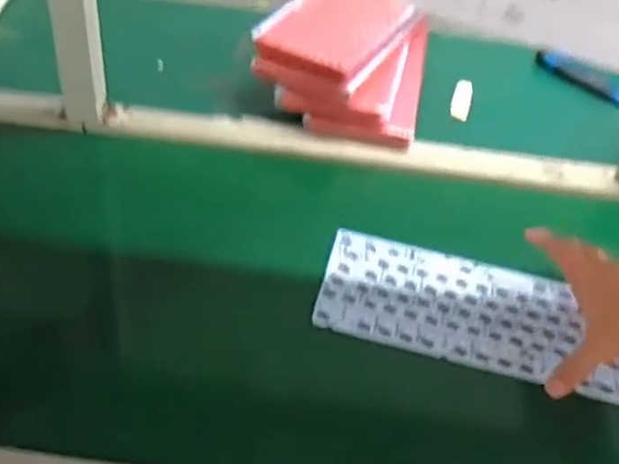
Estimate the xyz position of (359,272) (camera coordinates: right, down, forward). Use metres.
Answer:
(0.048, 0.039, 0.687)

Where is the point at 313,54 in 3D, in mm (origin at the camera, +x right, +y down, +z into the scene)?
(4, -197, 797)

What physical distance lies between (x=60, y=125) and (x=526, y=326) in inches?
21.51

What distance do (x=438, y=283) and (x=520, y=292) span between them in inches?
3.08

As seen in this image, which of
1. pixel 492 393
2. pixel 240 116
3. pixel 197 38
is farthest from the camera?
pixel 197 38

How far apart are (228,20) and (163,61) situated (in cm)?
11.8

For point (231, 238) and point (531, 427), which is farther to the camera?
point (231, 238)

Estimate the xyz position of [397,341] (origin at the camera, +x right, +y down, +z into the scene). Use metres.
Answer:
(0.077, 0.096, 0.631)

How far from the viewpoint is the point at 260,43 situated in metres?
0.82

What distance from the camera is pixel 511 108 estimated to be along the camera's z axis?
3.262ft

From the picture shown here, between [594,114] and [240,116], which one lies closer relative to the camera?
[240,116]

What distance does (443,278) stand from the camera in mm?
696

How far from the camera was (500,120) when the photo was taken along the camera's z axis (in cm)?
100.1

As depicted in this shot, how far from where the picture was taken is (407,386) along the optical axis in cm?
70.2

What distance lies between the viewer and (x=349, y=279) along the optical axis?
0.68 metres

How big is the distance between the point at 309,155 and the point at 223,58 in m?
0.23

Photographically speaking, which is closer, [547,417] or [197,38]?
[547,417]

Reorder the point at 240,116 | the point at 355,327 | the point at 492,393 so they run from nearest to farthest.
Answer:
1. the point at 355,327
2. the point at 492,393
3. the point at 240,116

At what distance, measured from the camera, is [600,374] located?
24.66 inches

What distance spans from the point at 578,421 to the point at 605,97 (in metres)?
0.47

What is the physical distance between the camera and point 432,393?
2.298ft

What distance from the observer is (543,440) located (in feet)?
2.22

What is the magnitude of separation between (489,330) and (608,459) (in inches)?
6.32
